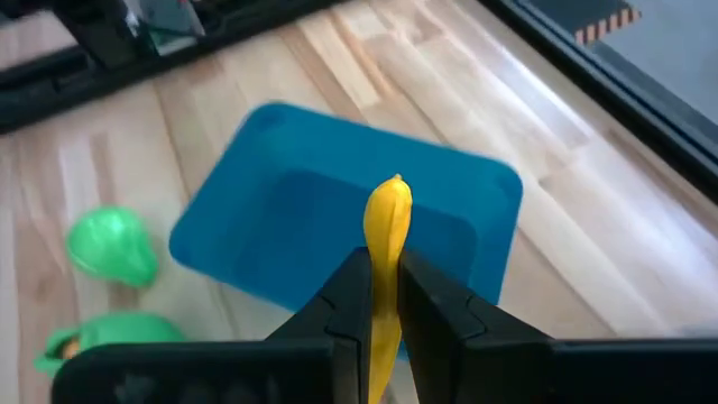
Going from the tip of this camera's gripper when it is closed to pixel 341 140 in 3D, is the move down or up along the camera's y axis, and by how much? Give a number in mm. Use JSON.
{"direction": "up", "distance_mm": 63}

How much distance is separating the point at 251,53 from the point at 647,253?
0.395 metres

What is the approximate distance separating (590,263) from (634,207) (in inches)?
2.46

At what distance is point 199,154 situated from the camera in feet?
1.072

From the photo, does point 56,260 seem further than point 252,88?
No

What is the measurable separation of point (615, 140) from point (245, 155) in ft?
0.984

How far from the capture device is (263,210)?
288mm

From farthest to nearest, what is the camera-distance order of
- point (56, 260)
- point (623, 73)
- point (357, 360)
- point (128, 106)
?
point (128, 106) > point (623, 73) > point (56, 260) > point (357, 360)

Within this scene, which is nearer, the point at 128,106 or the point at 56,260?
the point at 56,260

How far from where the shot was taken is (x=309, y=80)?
36.2 centimetres

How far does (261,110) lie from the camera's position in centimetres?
25.5

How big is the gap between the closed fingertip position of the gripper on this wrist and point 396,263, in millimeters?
5

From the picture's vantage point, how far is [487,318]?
0.221 ft

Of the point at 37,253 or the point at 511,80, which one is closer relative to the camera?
the point at 37,253

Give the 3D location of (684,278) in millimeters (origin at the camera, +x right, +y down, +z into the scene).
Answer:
(225, 52, 247)

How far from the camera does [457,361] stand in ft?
0.218

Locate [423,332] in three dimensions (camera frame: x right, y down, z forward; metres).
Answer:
(0.015, 0.030, 0.085)

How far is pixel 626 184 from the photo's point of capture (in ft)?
0.933

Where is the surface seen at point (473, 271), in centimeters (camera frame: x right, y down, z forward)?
(8.3, 4.8, 25.7)

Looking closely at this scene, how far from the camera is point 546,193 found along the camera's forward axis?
11.24 inches

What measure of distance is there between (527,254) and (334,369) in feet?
0.856

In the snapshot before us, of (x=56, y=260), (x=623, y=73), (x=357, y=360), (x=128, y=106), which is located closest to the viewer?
(x=357, y=360)

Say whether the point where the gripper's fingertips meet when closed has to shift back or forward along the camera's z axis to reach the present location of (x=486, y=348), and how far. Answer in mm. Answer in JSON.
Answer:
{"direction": "back", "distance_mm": 52}

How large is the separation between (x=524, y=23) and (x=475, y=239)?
9.54 inches

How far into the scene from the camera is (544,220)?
275 millimetres

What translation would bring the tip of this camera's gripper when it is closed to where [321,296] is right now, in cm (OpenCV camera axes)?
(-1.8, 0.1, -3.4)

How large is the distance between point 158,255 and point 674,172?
411 millimetres
